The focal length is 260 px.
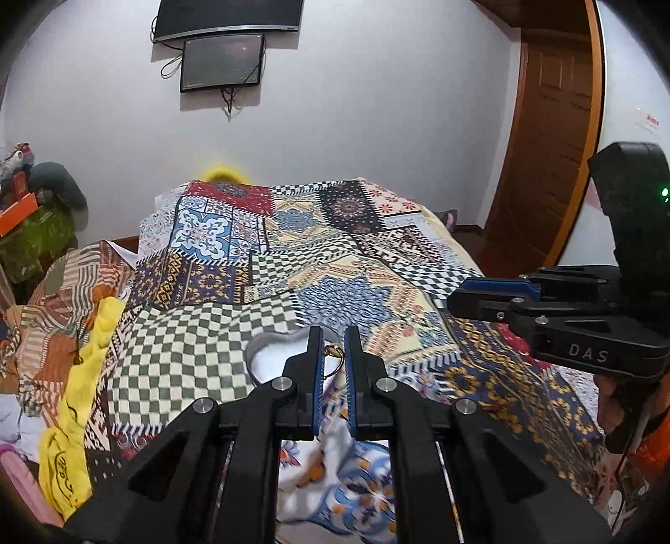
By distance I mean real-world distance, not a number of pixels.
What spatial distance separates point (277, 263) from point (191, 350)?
0.832 feet

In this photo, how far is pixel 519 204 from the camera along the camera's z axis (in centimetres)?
158.3

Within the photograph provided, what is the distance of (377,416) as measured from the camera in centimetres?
6.9

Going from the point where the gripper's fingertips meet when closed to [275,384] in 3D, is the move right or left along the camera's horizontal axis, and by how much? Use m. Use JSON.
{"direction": "left", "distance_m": 0.020}

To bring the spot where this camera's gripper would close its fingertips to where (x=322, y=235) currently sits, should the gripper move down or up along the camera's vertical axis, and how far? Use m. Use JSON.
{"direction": "up", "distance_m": 0.112}

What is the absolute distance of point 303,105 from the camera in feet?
3.76

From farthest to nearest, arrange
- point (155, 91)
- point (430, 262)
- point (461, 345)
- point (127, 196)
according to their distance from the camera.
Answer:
point (127, 196), point (155, 91), point (430, 262), point (461, 345)

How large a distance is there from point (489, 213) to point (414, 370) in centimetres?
218.6

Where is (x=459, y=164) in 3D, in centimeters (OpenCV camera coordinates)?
(94.4, -79.8, 167.9)

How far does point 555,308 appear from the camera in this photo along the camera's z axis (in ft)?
0.30

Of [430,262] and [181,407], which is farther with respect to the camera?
[430,262]

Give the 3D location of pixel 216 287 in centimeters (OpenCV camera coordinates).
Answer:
(-19.7, 3.0, 39.5)

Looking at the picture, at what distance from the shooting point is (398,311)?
0.31 metres

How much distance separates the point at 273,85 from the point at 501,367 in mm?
1405

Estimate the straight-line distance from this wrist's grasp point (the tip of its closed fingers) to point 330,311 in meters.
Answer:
0.20

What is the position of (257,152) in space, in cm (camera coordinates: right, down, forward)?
(-41.4, -61.9, 122.3)

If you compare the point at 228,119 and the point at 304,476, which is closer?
the point at 304,476

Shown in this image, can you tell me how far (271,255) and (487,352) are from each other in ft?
1.39

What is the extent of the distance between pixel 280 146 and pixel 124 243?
92.0cm

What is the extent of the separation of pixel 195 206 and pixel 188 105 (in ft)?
2.97

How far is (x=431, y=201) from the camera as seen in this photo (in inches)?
70.77

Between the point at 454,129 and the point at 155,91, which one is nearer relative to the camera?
the point at 155,91

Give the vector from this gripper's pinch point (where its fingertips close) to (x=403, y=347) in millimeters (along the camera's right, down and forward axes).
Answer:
(73, 48, 129)

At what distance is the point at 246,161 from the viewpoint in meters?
1.23

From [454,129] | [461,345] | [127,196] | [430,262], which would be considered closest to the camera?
[461,345]

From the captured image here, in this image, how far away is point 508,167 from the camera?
5.336 feet

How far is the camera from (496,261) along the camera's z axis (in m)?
1.83
